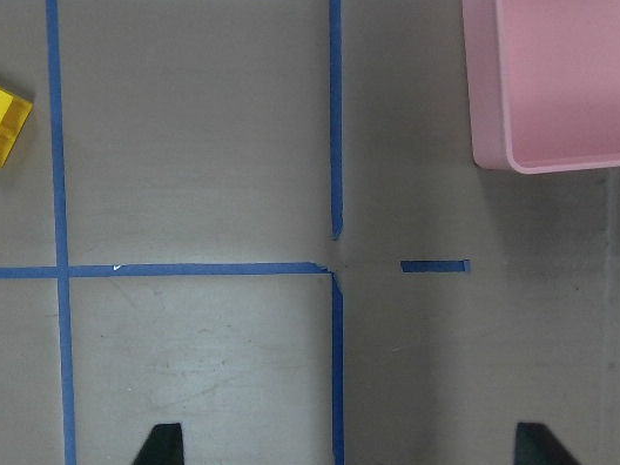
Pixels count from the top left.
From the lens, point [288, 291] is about 478 millimetres away.
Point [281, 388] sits 483 millimetres from the camera.
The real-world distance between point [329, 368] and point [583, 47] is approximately 351 millimetres.
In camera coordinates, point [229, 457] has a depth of 486 millimetres.
